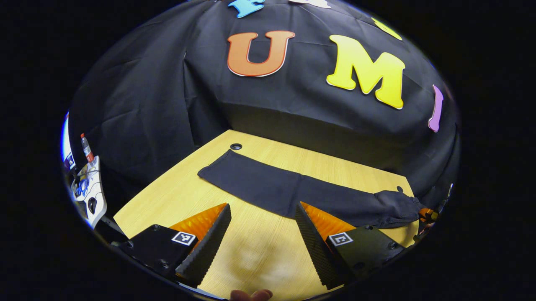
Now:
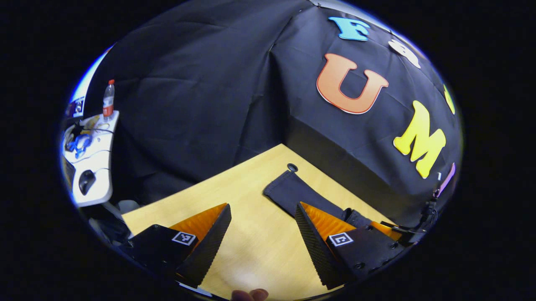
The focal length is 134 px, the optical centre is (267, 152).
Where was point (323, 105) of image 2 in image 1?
[240, 80]
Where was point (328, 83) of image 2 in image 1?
[237, 60]
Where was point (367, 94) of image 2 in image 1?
[276, 51]
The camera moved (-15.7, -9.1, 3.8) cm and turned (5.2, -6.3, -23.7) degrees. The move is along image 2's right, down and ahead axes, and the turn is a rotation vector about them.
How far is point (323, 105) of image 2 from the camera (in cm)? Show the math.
Same point in image 1: (240, 80)
Lens distortion: too large to triangulate
Depth by eye ~ 50.8 cm
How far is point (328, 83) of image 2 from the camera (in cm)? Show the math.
Same point in image 1: (237, 60)
Lens distortion: too large to triangulate
Depth by eye ~ 46.0 cm
